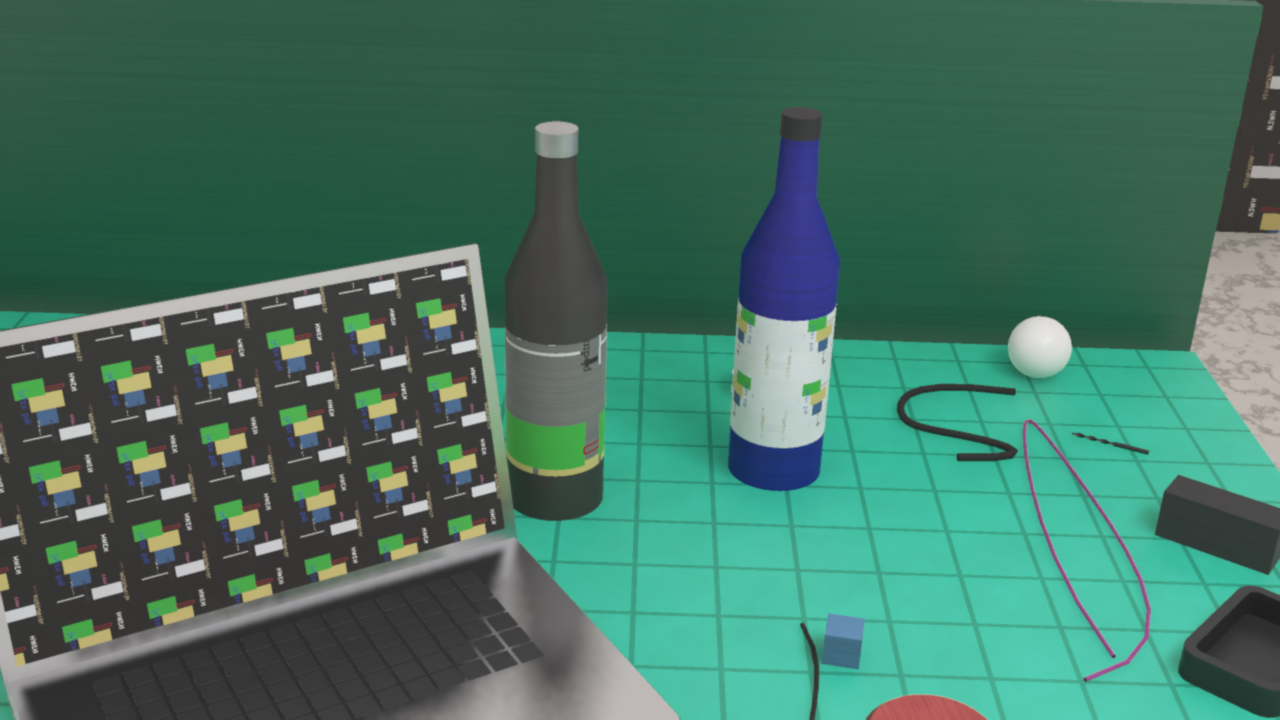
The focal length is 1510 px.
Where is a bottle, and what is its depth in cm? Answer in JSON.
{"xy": [785, 323], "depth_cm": 114.6}
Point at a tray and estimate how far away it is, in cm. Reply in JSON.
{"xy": [1238, 652], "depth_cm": 103.3}
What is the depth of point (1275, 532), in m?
1.109
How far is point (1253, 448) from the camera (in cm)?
129.7
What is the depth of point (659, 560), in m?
1.118
